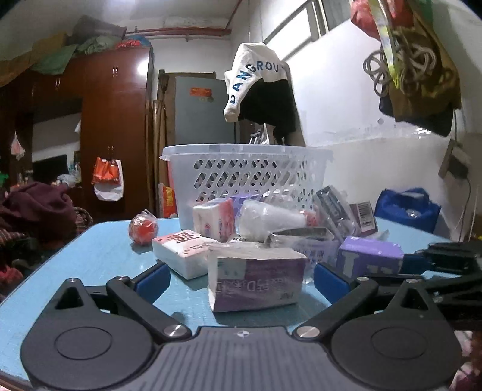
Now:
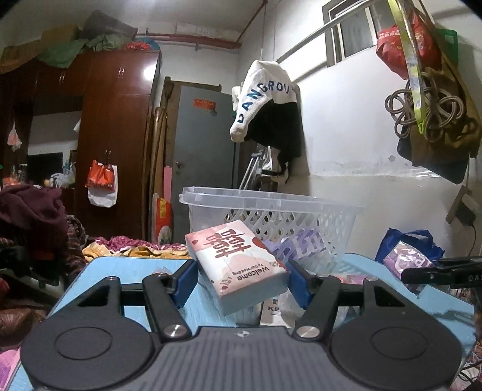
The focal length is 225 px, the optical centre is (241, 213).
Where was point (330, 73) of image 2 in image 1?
[316, 47]
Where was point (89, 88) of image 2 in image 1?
[85, 90]
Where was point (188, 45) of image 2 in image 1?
[178, 37]
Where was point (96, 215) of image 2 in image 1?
[105, 212]
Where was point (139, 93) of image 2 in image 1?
[135, 89]
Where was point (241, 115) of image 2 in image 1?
[232, 96]
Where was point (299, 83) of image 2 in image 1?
[287, 61]
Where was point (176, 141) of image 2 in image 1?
[176, 130]
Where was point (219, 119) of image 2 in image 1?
[216, 104]
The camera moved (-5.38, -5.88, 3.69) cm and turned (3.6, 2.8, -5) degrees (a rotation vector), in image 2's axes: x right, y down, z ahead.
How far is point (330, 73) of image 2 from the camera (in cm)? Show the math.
Match in image 1: (316, 47)
Lens distortion: too large to triangulate
Depth by eye ≈ 107.1 cm
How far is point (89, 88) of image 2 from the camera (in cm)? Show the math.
Match in image 1: (85, 90)
Lens distortion: too large to triangulate
Depth by eye ≈ 175.1 cm
